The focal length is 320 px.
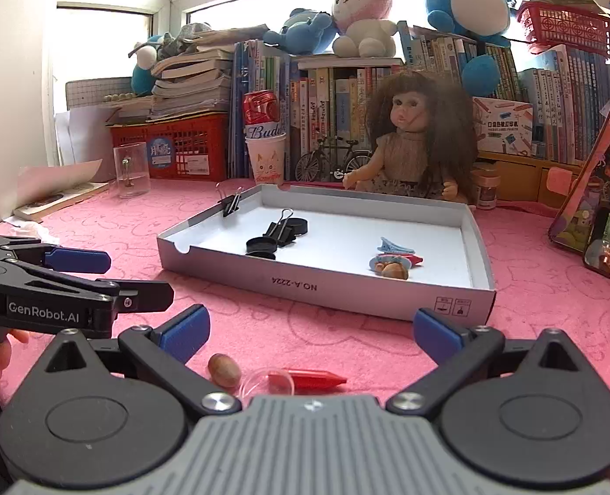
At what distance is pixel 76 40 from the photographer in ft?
1.898

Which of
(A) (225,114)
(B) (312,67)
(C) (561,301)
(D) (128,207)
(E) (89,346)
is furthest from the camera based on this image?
(A) (225,114)

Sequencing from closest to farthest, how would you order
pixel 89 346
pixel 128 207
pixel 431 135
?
pixel 89 346 < pixel 431 135 < pixel 128 207

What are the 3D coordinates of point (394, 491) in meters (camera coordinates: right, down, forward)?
(0.012, 0.035, 0.036)

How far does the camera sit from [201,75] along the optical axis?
597 millimetres

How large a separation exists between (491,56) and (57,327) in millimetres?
666

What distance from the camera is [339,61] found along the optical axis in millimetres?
555

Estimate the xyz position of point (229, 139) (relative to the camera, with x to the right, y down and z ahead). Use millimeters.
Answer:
(-165, -232, 668)

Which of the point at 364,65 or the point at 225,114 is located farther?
the point at 225,114

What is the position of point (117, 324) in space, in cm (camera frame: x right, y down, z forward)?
(-15.0, 6.4, 22.6)

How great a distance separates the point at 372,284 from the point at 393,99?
0.356 meters

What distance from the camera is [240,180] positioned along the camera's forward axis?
663 millimetres

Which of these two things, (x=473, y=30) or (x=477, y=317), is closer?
(x=477, y=317)

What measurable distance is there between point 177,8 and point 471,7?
2.906 feet

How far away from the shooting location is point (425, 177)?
0.471 m

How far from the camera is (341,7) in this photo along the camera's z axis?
572 mm

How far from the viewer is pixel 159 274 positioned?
304mm

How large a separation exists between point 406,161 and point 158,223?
0.388 metres

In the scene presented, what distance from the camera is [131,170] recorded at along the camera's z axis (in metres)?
0.563

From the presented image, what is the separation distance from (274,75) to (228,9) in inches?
16.89

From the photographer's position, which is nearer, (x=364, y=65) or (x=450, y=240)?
(x=450, y=240)

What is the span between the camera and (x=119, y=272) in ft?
1.003
